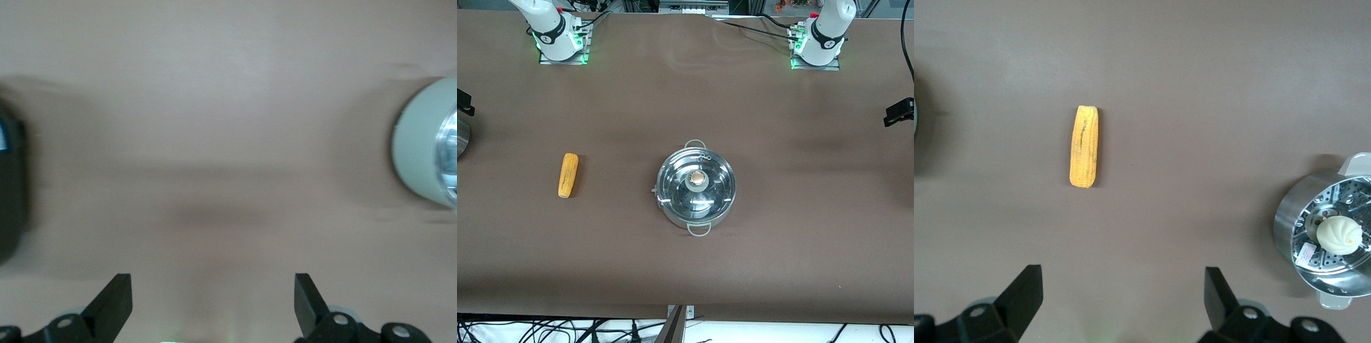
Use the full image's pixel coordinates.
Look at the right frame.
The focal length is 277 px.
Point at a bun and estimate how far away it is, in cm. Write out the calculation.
Pixel: (1339, 234)
Endpoints: (1339, 216), (1339, 255)
Size in the image = 255 - 216 = 39 px
True size: about 7.6 cm
Distance = focal length * true size / size in the image = 277 * 7.6 / 39 = 54.0 cm
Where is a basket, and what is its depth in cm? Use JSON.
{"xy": [1291, 224], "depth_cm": 50.2}
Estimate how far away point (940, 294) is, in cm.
63.4
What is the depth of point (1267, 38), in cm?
50.6
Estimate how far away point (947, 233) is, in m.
0.602
